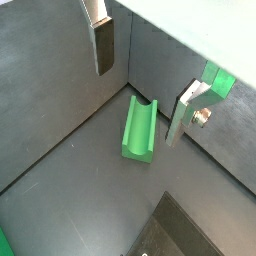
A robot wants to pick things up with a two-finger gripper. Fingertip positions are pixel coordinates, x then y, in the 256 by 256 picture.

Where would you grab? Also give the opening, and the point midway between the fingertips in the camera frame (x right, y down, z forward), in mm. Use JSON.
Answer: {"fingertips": [[122, 126], [158, 135]], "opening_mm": 79, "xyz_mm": [33, 3, 336]}

